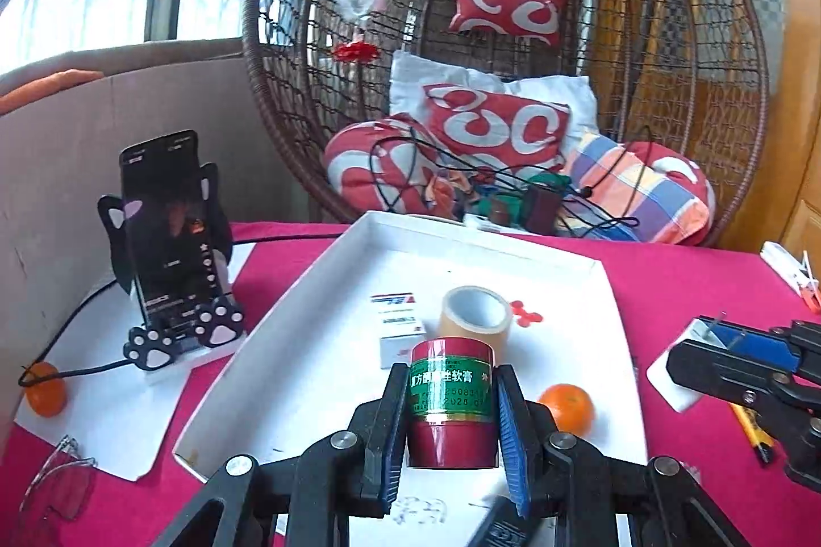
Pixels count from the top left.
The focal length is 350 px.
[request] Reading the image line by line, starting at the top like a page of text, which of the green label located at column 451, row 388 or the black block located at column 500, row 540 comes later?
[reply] The black block
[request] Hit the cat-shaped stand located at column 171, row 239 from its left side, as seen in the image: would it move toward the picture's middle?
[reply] Yes
